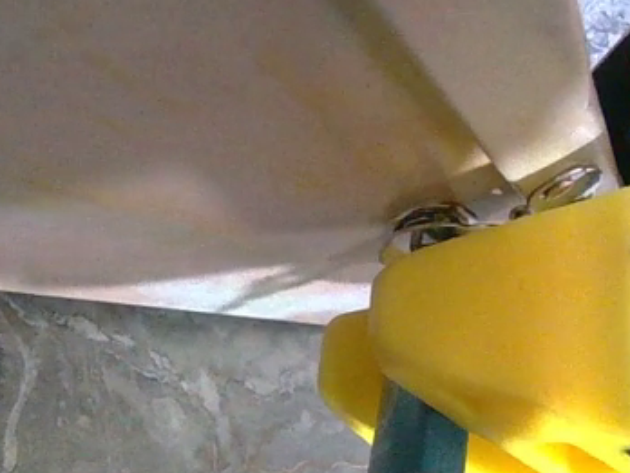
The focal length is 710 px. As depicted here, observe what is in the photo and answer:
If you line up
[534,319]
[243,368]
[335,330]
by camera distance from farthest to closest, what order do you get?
[243,368], [335,330], [534,319]

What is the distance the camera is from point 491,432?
84mm

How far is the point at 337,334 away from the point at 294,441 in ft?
0.239

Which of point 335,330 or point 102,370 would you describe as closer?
point 335,330

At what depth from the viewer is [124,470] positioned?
125 mm

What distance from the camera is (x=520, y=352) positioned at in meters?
0.080

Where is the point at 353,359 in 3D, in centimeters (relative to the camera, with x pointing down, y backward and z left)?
(1.8, -10.5, -0.6)

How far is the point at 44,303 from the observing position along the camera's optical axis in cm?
12.5

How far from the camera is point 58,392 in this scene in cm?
12.0

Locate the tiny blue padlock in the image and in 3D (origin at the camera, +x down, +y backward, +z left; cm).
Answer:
(411,453), at (2.8, -8.9, -1.3)

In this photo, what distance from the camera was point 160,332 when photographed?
14.6 cm

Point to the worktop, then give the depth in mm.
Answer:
[20,455], 110 mm

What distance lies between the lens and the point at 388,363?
0.090 metres

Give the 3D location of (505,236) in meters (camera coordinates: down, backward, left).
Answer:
(0.000, -0.089, -0.024)

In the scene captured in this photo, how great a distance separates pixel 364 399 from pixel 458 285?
0.024 metres

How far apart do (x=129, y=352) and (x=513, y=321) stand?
8.1 centimetres

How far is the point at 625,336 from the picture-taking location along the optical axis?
7.6 centimetres

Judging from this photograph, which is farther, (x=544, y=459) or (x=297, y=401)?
(x=297, y=401)
